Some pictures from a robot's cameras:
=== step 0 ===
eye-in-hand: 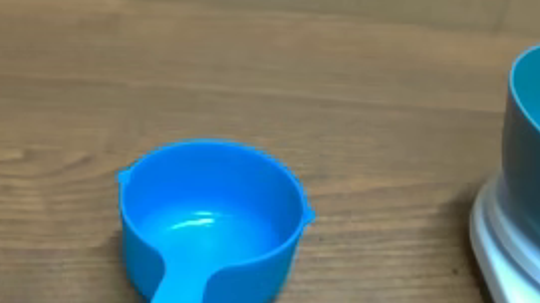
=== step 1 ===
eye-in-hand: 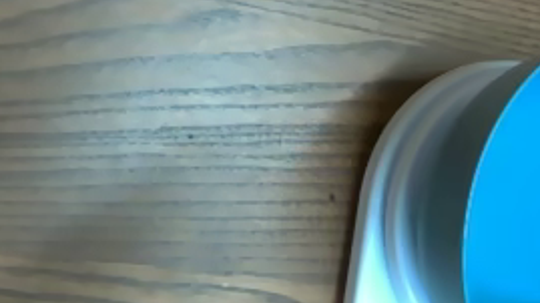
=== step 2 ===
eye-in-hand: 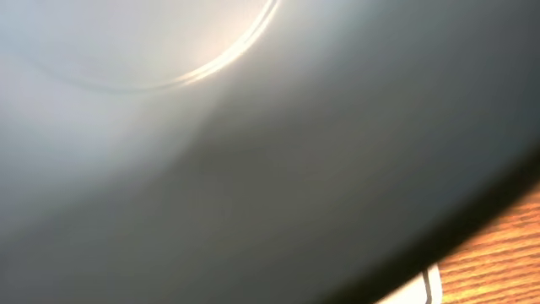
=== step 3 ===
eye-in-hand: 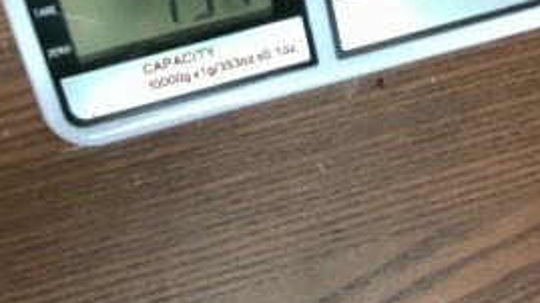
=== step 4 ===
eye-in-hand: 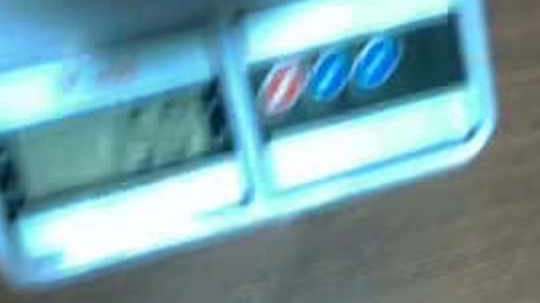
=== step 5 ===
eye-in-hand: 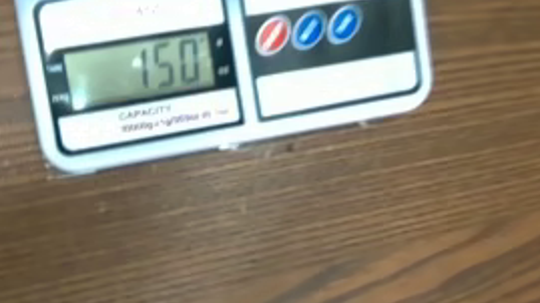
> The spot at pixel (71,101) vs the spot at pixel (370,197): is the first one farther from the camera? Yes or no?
no
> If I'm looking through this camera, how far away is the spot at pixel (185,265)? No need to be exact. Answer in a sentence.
The distance from the camera to the spot at pixel (185,265) comes out to 0.26 m.
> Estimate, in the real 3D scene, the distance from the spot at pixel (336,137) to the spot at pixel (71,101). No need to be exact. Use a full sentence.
As the crow flies, the spot at pixel (336,137) to the spot at pixel (71,101) is 0.11 m.
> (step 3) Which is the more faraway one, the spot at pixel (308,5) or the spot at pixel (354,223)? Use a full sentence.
Of the two, the spot at pixel (308,5) and the spot at pixel (354,223), the farther is the spot at pixel (354,223).
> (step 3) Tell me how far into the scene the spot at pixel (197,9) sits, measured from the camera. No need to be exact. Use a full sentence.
Looking through the camera, the spot at pixel (197,9) is about 0.16 m away.
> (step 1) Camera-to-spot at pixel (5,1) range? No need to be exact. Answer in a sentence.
The distance from the camera to the spot at pixel (5,1) comes out to 0.26 m.
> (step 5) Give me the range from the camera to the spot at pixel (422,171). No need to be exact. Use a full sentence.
The distance from the camera to the spot at pixel (422,171) is 0.28 m.
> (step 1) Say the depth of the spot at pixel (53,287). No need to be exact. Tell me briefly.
The spot at pixel (53,287) sits 0.27 m from the camera.
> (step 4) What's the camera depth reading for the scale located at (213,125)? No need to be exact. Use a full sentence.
The scale located at (213,125) lies at roughly 0.18 m from the camera.
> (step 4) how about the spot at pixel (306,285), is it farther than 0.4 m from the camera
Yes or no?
no
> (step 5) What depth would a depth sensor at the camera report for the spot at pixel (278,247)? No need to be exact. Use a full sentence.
The camera is separated from the spot at pixel (278,247) by 0.27 m.
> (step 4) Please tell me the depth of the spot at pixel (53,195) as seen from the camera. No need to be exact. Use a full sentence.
The camera is separated from the spot at pixel (53,195) by 0.18 m.
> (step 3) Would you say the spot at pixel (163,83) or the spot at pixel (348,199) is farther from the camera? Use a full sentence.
Looking at the spot at pixel (163,83) and the spot at pixel (348,199), the one further back is the spot at pixel (348,199).
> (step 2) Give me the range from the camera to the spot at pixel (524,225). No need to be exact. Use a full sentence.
In camera coordinates, the spot at pixel (524,225) has a depth of 0.12 m.
